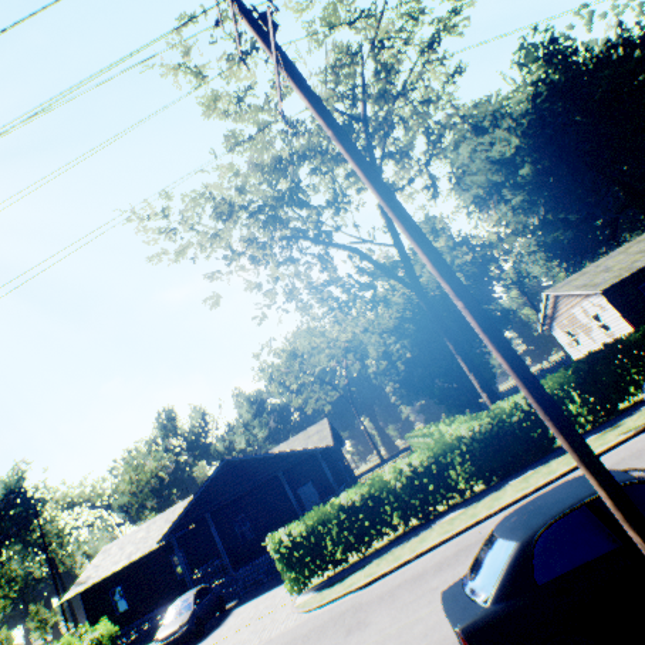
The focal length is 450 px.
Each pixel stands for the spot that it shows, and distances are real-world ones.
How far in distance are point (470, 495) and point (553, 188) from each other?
44963 mm

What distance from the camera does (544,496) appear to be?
6641mm

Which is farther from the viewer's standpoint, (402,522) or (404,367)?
(404,367)

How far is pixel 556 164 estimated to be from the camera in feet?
182

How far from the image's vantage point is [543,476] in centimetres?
1499

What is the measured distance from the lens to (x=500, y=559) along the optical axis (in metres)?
5.96

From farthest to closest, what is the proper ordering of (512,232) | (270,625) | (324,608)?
(512,232)
(270,625)
(324,608)

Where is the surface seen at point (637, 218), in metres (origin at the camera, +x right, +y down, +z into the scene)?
(42.49, -14.63, 66.87)

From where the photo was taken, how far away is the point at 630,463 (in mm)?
12275

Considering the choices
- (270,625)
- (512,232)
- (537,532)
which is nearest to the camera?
(537,532)

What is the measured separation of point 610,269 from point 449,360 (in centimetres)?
2775

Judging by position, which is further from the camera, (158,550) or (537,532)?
(158,550)

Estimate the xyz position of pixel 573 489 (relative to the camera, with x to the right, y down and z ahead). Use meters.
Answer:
(3.10, 2.07, 6.31)

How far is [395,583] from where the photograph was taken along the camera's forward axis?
13.0 meters

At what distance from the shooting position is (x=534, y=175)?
5427 centimetres

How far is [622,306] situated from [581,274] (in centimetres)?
518

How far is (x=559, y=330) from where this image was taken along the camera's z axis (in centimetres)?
4062

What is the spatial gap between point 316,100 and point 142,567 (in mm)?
34355

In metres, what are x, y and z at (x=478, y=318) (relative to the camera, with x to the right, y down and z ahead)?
(1.83, -0.07, 5.75)

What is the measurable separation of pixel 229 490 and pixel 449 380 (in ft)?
131

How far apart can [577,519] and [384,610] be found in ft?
24.2

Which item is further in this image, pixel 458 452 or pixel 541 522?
pixel 458 452

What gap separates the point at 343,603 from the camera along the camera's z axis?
1371cm
